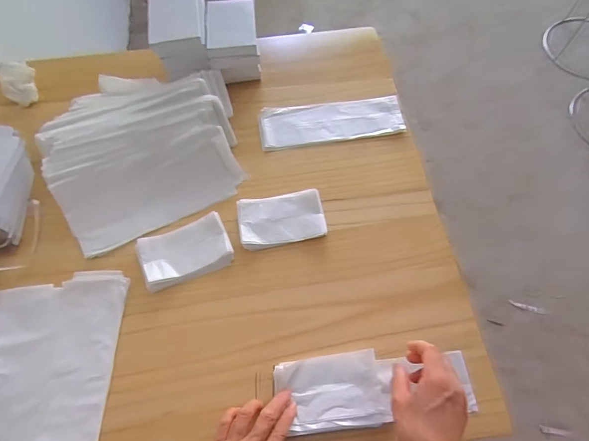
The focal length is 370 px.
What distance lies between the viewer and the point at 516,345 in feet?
3.034

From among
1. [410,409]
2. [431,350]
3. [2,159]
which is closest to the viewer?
[410,409]

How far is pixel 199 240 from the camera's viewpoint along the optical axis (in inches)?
21.73

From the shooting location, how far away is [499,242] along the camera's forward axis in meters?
1.014

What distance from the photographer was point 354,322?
49.9cm

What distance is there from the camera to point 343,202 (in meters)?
0.580

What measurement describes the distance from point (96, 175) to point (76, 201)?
0.160ft

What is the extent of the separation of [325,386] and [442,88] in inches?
45.44

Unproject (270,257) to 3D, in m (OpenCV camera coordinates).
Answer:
(-0.036, 0.056, 0.552)

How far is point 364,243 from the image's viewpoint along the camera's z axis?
0.542m

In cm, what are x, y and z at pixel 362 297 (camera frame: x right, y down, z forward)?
(9.4, 10.7, 50.8)

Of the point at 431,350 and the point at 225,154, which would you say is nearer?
the point at 431,350

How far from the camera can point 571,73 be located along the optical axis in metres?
1.277

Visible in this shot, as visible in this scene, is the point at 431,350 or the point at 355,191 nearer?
the point at 431,350

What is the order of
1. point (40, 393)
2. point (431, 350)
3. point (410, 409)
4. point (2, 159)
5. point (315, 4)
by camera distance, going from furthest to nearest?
1. point (315, 4)
2. point (2, 159)
3. point (40, 393)
4. point (431, 350)
5. point (410, 409)

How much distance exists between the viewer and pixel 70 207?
1.840ft

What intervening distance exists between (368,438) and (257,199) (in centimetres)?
36.1

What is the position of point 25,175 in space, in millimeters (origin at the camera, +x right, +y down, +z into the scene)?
(-427, -71, 598)

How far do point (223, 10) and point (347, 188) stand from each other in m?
0.384

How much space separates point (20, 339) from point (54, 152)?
0.881ft

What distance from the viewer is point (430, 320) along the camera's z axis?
0.489 metres

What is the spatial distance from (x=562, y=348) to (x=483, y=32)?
1.221 metres

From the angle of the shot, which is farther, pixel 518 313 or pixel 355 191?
pixel 518 313
